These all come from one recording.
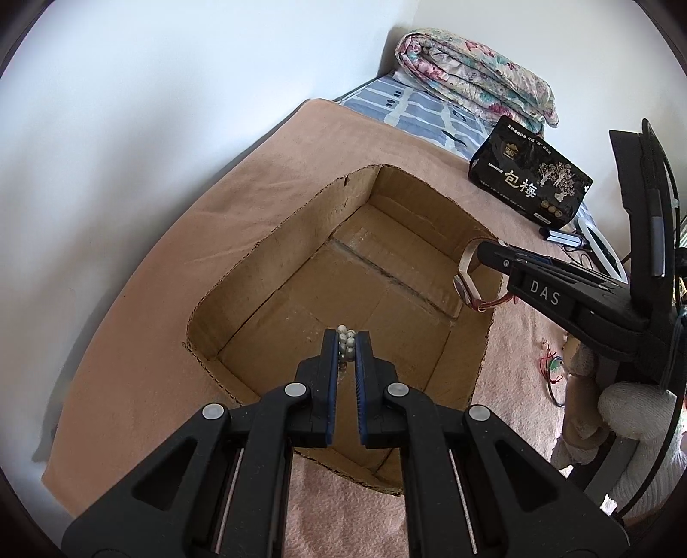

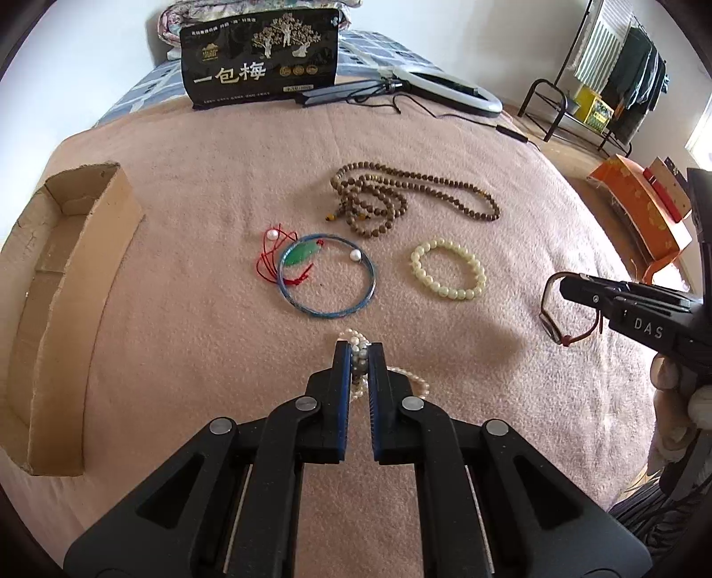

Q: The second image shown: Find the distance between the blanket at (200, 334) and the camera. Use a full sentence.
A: The distance from the camera to the blanket at (200, 334) is 159 millimeters.
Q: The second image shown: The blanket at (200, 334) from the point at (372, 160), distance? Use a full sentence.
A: The blanket at (200, 334) and the point at (372, 160) are 236 millimeters apart.
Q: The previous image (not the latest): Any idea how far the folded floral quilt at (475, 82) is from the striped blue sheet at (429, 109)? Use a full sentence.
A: A string stretched from the folded floral quilt at (475, 82) to the striped blue sheet at (429, 109) would measure 334 millimeters.
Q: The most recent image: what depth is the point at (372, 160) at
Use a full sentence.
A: The range from the camera to the point at (372, 160) is 276 millimeters.
